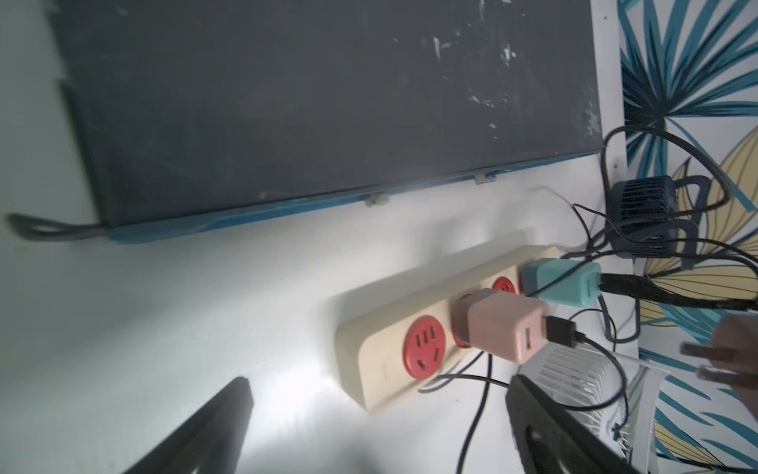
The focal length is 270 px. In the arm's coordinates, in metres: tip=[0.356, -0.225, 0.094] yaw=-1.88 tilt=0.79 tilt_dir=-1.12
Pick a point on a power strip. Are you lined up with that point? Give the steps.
Power strip: pixel (372, 382)
Where the gripper would land if lowered vertically: (303, 332)
Gap right in the picture ≈ 0.029 m
Gap up in the picture ≈ -0.024 m
Picture right, in the arm's axes = (cos(yaw), sin(yaw)) = (cos(-1.88), sin(-1.88)) = (-0.304, -0.953)
Picture up, in the arm's axes = (-sin(yaw), cos(yaw)) = (0.953, -0.304)
Move = gap right × picture right + gap up × picture up = 0.029 × (-0.304, -0.953) + (-0.024) × (0.953, -0.304) = (-0.032, -0.020) m
Goal = tip + move = (0.356, -0.225) + (-0.032, -0.020) = (0.324, -0.245) m
Distance to move = √((-0.032)² + (-0.020)²) = 0.038 m
Lined up (within 0.02 m)? 0.038 ≥ 0.02, so no
